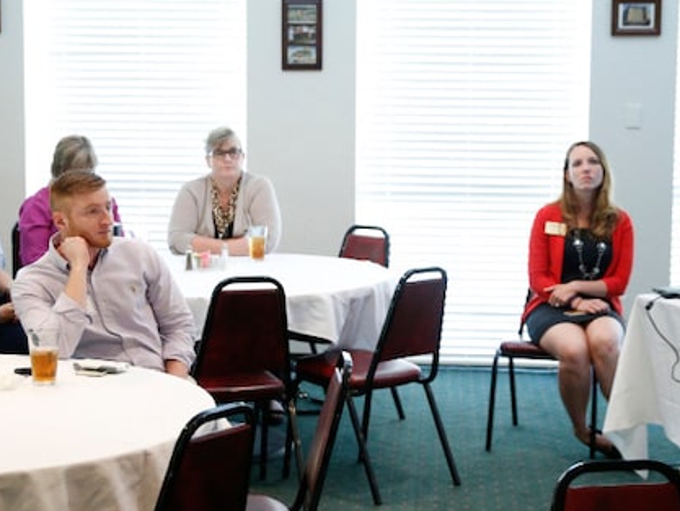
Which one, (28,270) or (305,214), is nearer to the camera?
(28,270)

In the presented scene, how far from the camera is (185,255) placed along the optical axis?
549 centimetres

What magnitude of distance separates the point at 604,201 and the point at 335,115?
2.02 meters

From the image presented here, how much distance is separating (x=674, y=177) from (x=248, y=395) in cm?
358

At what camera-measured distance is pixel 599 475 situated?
4.75 metres

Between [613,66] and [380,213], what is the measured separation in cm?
164

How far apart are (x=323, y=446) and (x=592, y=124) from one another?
4.39 metres

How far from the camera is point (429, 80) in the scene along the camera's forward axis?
6.83 metres

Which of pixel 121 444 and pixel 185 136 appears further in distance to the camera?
pixel 185 136

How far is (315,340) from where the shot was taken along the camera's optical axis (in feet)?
15.5

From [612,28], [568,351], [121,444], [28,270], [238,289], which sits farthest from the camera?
[612,28]

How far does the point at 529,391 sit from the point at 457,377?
0.50 metres

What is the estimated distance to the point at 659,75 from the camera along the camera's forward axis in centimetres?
658

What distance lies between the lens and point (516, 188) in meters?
6.87

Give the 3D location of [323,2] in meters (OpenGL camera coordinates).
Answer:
(-0.10, 1.50, -6.58)

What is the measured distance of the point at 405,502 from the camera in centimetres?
443

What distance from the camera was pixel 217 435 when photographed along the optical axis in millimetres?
2279

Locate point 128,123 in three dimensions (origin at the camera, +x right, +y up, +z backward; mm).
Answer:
(-1313, 818, -6858)

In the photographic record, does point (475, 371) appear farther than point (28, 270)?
Yes

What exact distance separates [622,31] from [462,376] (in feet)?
7.31

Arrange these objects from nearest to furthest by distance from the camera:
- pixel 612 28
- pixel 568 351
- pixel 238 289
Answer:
pixel 238 289 → pixel 568 351 → pixel 612 28

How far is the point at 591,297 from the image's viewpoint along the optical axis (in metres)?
5.13

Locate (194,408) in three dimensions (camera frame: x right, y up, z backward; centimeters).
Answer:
(-36, -38, -277)
